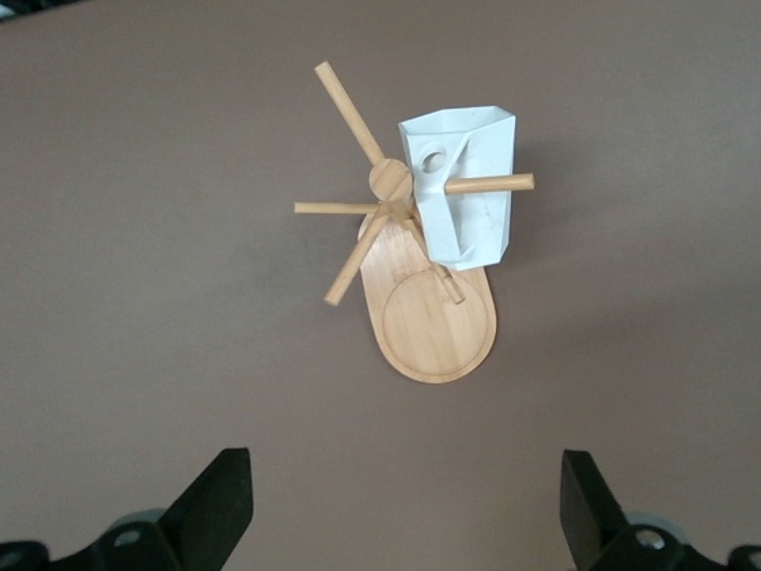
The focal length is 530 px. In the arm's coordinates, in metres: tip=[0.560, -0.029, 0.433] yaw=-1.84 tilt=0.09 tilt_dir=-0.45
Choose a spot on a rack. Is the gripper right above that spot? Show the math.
Rack: at (435, 325)
Where the gripper would land: (425, 337)
Gap right in the image ≈ 0.011 m
Gap up in the image ≈ 0.012 m
Image right, in the arm's axes = (cos(yaw), sin(yaw)) = (cos(-1.84), sin(-1.84)) = (-0.266, -0.964)
Image up, in the arm's axes = (-sin(yaw), cos(yaw)) = (0.964, -0.266)
Move = gap right × image right + gap up × image up = 0.011 × (-0.266, -0.964) + 0.012 × (0.964, -0.266) = (0.009, -0.014) m
New position = tip + move = (0.560, -0.029) + (0.009, -0.014) = (0.569, -0.043) m
Length of the move = √(0.009² + (-0.014)²) = 0.017 m
Lined up (within 0.02 m)? 0.017 < 0.02, so yes
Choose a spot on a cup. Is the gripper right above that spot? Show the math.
Cup: at (469, 201)
Where the gripper would land: (425, 337)
Gap right in the image ≈ 0.035 m
Gap up in the image ≈ 0.115 m
Image right, in the arm's axes = (cos(yaw), sin(yaw)) = (cos(-1.84), sin(-1.84)) = (-0.266, -0.964)
Image up, in the arm's axes = (-sin(yaw), cos(yaw)) = (0.964, -0.266)
Move = gap right × image right + gap up × image up = 0.035 × (-0.266, -0.964) + 0.115 × (0.964, -0.266) = (0.102, -0.064) m
New position = tip + move = (0.560, -0.029) + (0.102, -0.064) = (0.662, -0.093) m
Length of the move = √(0.102² + (-0.064)²) = 0.120 m
Lined up (within 0.02 m)? 0.120 ≥ 0.02, so no
